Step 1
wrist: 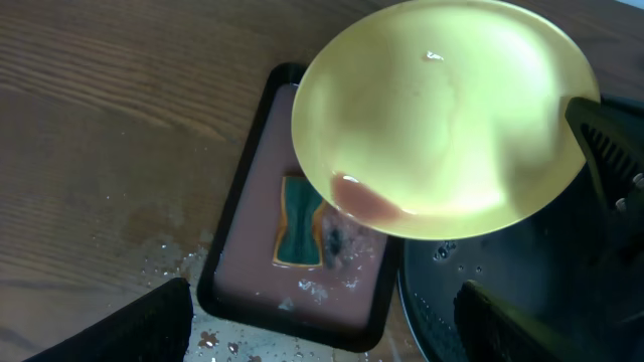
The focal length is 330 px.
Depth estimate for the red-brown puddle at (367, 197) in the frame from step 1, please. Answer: It's roughly 23.7 centimeters from the lens.
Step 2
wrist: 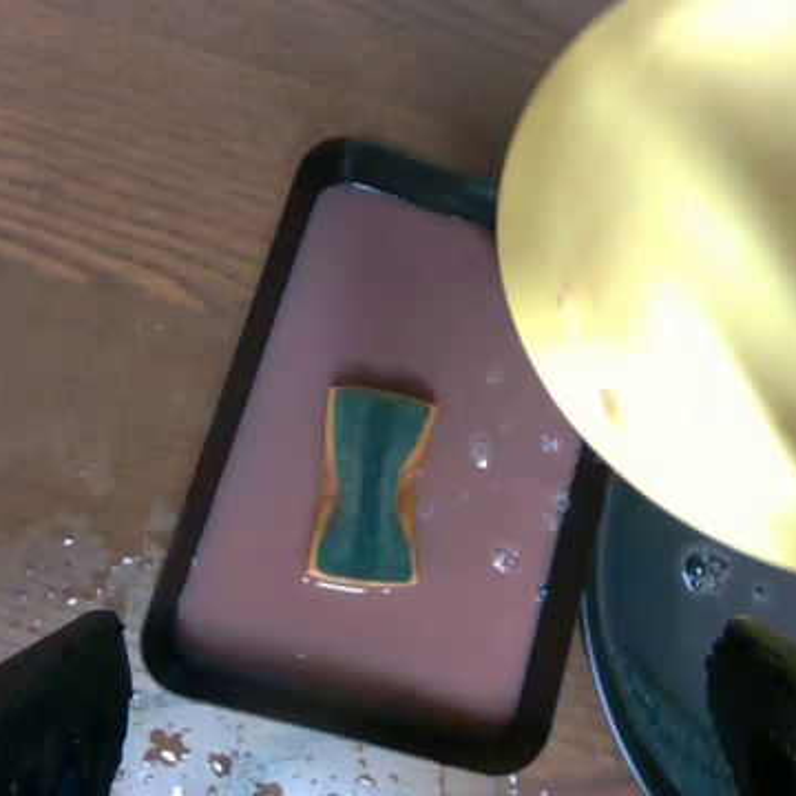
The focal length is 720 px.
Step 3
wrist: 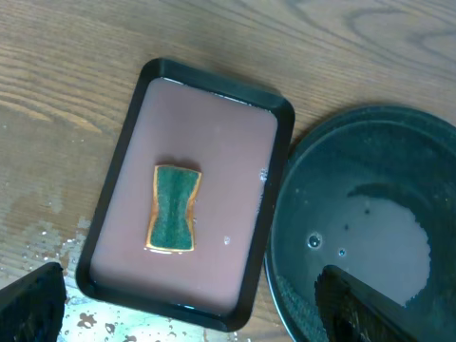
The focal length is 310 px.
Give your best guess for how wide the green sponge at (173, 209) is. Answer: The green sponge at (173, 209): about 4.3 centimeters.
